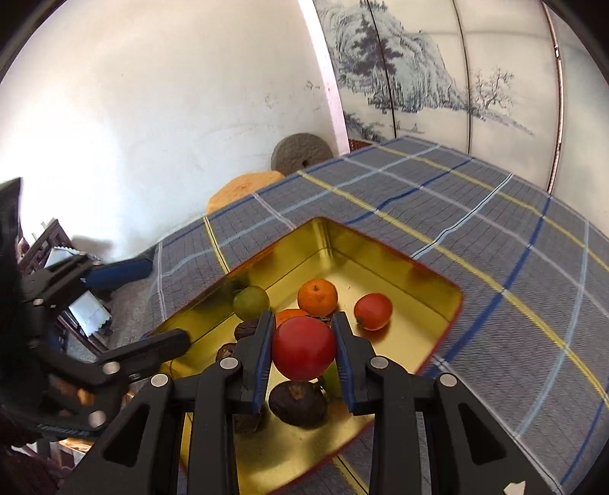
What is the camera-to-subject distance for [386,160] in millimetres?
445

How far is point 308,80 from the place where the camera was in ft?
4.319

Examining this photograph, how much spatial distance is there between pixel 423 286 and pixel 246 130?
1562mm

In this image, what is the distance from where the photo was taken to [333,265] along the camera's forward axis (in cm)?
26.3

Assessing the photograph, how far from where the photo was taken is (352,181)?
406 millimetres

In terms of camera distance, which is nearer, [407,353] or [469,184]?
[407,353]

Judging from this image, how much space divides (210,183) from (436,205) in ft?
4.952

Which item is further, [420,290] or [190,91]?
[190,91]

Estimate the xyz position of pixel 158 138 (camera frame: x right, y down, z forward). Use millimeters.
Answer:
(-920, -759, 1133)

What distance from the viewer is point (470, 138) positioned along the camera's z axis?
756mm

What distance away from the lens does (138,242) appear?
1441 millimetres

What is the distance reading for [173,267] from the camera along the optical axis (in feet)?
1.107

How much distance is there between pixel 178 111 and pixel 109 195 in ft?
2.397

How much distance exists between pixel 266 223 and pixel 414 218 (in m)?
0.220

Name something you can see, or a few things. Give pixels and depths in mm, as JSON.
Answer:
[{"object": "tray", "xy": [379, 247], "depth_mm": 205}, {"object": "dark fruit", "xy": [298, 404], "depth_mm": 137}]

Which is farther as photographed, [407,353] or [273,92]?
[273,92]

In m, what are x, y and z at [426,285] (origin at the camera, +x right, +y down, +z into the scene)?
(0.105, 0.023, 0.178)

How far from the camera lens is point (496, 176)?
1.072 feet
